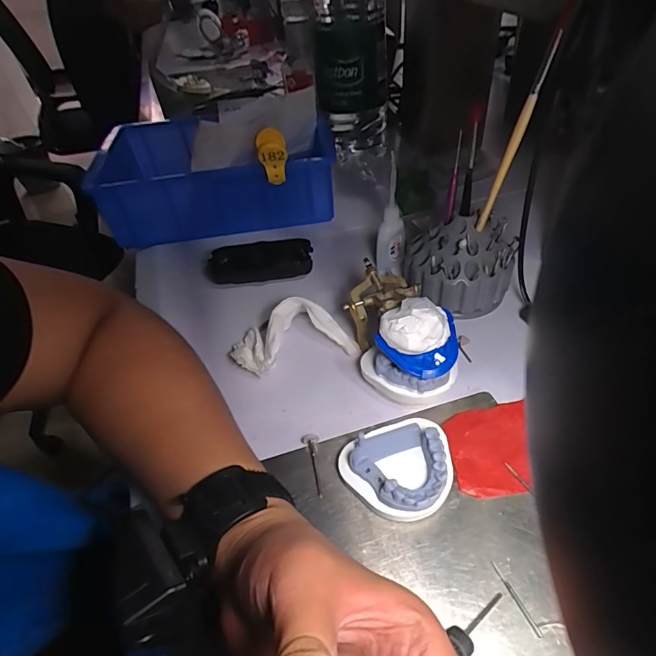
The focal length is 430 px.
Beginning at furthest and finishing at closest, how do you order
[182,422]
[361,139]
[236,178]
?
1. [361,139]
2. [236,178]
3. [182,422]

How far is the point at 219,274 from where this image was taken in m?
0.51

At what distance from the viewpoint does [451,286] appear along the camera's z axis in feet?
1.83

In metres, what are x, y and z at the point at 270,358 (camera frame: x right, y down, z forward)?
(-0.050, 0.027, 0.377)

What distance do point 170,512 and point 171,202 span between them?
392mm

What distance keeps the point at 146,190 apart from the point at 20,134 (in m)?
2.34

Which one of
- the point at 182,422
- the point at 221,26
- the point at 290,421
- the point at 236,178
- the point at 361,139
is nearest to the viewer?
the point at 182,422

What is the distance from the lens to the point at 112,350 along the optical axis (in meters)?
0.30

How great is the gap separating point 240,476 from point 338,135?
1.870ft

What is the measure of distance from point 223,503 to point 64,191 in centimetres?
258.6

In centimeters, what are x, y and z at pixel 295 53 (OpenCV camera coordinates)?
(-4.8, -41.6, 68.3)

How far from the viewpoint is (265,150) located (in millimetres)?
486

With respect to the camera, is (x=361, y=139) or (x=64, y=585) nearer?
(x=64, y=585)

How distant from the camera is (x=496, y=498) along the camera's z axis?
11.40 inches

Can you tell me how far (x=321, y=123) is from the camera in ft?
2.10

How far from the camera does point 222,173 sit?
51.7 centimetres

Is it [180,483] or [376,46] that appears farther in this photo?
[376,46]

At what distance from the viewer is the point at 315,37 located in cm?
62.9

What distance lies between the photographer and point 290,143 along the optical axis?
0.58m

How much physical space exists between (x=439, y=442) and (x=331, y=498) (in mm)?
87

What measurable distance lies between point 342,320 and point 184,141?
1.294 feet

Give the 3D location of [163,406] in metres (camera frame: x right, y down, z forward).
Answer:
(-0.107, 0.051, 0.285)

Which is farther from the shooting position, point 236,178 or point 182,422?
point 236,178
